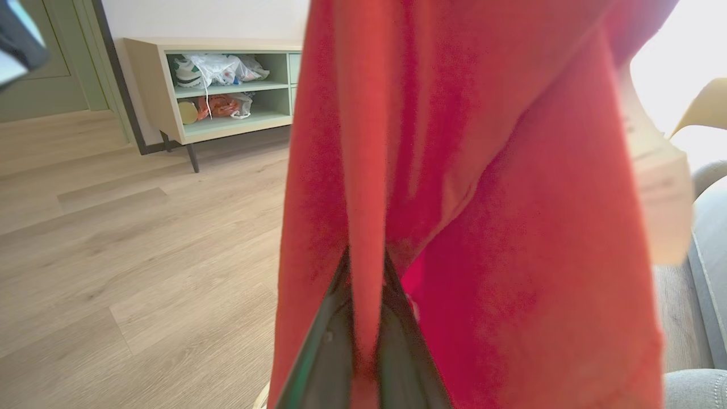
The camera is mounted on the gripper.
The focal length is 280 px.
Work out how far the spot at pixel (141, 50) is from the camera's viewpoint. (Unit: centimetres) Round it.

That's 112 cm.

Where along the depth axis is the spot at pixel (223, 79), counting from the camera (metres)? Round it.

Around 1.34 m.

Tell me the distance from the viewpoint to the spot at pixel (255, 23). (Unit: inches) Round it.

Estimated at 62 in.

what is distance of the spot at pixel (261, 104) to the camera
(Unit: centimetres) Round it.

Maybe 168 cm.

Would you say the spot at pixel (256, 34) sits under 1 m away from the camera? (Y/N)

N

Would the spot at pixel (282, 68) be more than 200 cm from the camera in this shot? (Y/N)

N

